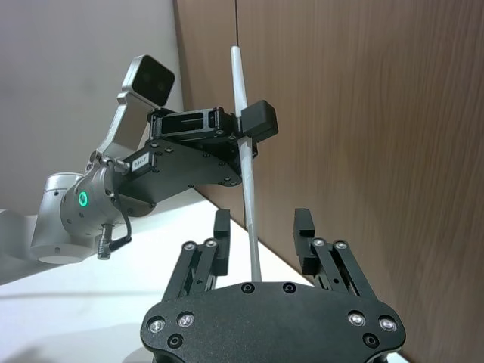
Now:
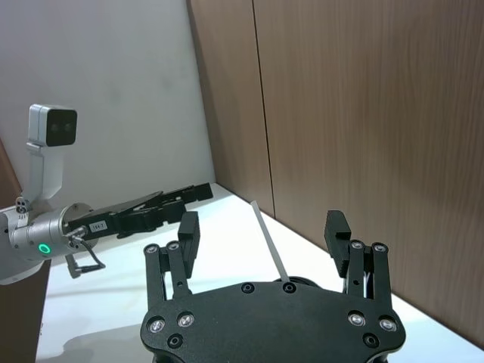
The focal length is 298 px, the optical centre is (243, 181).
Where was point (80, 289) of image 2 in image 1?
[31, 292]
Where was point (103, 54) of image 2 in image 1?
[80, 44]
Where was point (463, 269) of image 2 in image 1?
[419, 297]
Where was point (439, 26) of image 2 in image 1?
[410, 54]
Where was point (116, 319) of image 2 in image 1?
[66, 327]
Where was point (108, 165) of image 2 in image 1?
[78, 161]
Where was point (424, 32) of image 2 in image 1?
[396, 58]
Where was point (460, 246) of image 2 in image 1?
[418, 274]
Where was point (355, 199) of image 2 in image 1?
[322, 216]
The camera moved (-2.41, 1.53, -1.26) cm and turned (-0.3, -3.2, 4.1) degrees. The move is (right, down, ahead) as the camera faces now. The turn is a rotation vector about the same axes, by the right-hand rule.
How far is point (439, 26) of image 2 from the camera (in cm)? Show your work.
In image 1: (410, 54)
Lens distortion: small
Corrected for the turn = (410, 54) rotated by (0.3, 3.2, -4.1) degrees = (423, 35)
Parallax in x = 423 - 439 = -16 px
Pixels from centre = 423 - 243 = 180 px
Depth = (focal length × move right - pixels from centre × move ahead) / parallax = (298 × (-2.41) - 180 × (-1.26)) / (-16) = (-718.18 - (-226.8)) / (-16) = -491.38 / (-16) = 30.7 cm
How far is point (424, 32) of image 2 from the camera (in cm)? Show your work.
In image 1: (396, 58)
Lens distortion: small
Corrected for the turn = (396, 58) rotated by (0.3, 3.2, -4.1) degrees = (408, 41)
Parallax in x = 408 - 424 = -16 px
Pixels from centre = 408 - 243 = 165 px
Depth = (focal length × move right - pixels from centre × move ahead) / parallax = (298 × (-2.41) - 165 × (-1.26)) / (-16) = (-718.18 - (-207.9)) / (-16) = -510.28 / (-16) = 31.9 cm
